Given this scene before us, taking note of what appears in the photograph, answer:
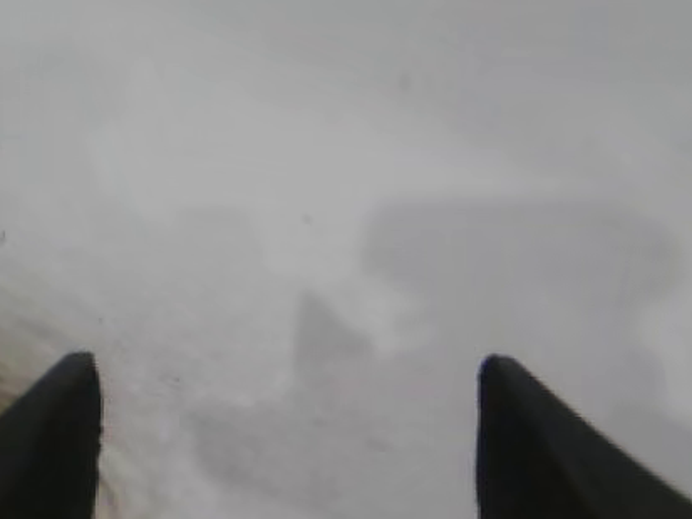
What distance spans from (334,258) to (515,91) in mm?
79

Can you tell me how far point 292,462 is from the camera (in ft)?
0.91

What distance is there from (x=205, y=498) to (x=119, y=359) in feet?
0.18

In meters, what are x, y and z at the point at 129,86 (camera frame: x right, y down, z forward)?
(-0.077, -0.062, 0.301)

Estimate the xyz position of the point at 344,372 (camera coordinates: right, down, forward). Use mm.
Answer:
(-1, 36, 276)

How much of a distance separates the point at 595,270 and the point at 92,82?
0.18 meters

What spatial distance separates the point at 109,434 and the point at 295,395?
2.58 inches

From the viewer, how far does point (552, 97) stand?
0.27 meters

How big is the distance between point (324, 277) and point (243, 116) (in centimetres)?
6.3

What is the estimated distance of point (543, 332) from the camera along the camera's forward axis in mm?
265

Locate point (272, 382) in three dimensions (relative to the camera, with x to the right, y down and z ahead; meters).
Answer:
(-0.024, 0.040, 0.280)

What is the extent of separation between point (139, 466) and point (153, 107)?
0.401 feet

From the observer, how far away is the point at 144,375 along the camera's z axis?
0.946ft

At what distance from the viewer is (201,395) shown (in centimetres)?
28.4

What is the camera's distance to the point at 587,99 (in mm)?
270

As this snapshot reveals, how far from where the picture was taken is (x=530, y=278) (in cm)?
26.8

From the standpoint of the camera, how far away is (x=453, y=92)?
0.28m

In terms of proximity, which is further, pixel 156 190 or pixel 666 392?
pixel 156 190

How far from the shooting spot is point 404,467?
26.9cm
